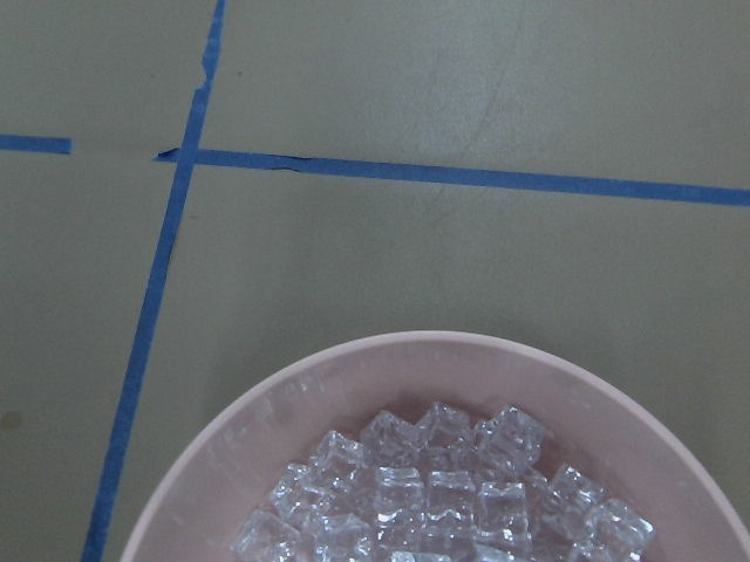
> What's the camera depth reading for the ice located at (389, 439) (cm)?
23.4
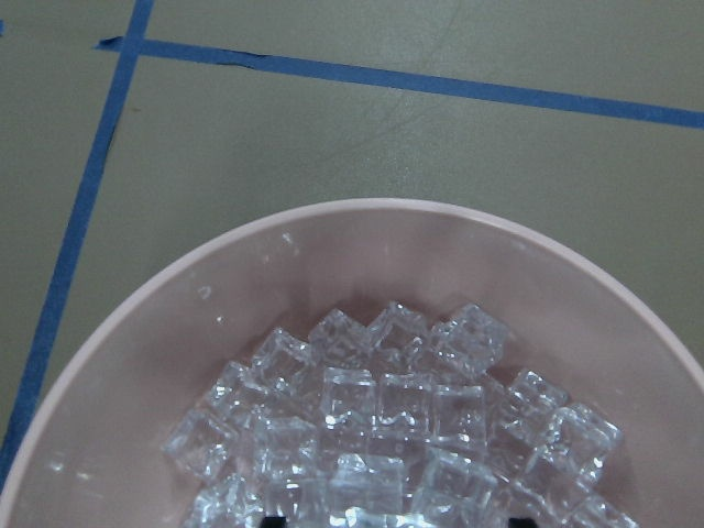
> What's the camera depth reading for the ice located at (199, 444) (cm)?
19.0
